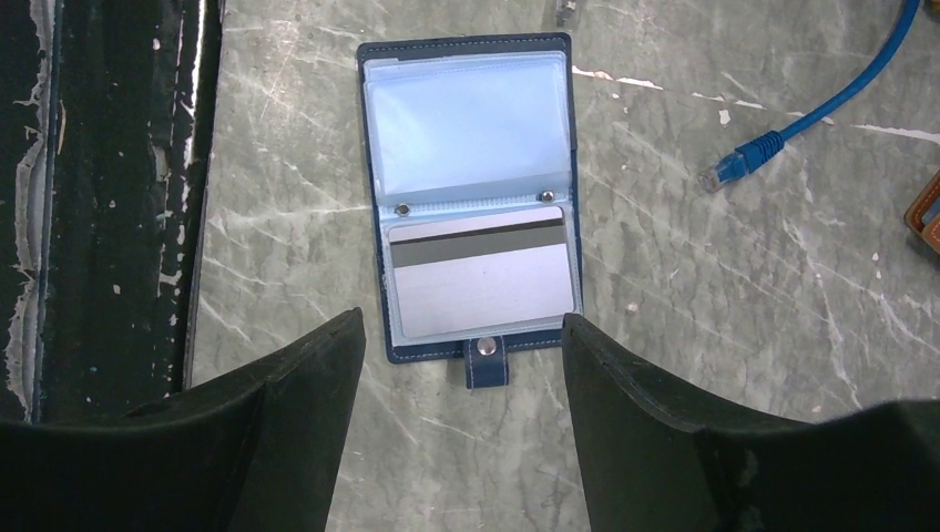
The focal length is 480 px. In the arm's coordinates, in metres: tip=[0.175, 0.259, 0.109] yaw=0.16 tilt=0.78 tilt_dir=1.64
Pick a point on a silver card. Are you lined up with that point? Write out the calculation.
Silver card: pixel (482, 277)
Where the gripper would land, going straight down: (451, 284)
Error right in the picture ≈ 0.015 m
Error up in the picture ≈ 0.004 m
Picture right, in the arm's axes = (cos(yaw), sin(yaw)) = (cos(0.16), sin(0.16)) = (0.987, 0.159)
Picture up, in the arm's axes = (-sin(yaw), cos(yaw)) = (-0.159, 0.987)
Move = error right * picture right + error up * picture up = 0.015 * (0.987, 0.159) + 0.004 * (-0.159, 0.987) = (0.014, 0.006) m
Goal = tip + move = (0.175, 0.259) + (0.014, 0.006) = (0.189, 0.265) m
Length of the move = sqrt(0.014^2 + 0.006^2) = 0.015 m
Lined up (within 0.02 m)? 0.015 < 0.02, so yes
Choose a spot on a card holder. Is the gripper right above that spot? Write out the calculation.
Card holder: pixel (471, 200)
Where the gripper would land, going straight down: (451, 284)
Error right in the picture ≈ 0.010 m
Error up in the picture ≈ 0.041 m
Picture right, in the arm's axes = (cos(yaw), sin(yaw)) = (cos(0.16), sin(0.16)) = (0.987, 0.159)
Picture up, in the arm's axes = (-sin(yaw), cos(yaw)) = (-0.159, 0.987)
Move = error right * picture right + error up * picture up = 0.010 * (0.987, 0.159) + 0.041 * (-0.159, 0.987) = (0.003, 0.042) m
Goal = tip + move = (0.175, 0.259) + (0.003, 0.042) = (0.178, 0.301) m
Length of the move = sqrt(0.003^2 + 0.042^2) = 0.042 m
Lined up (within 0.02 m)? 0.042 >= 0.02, so no
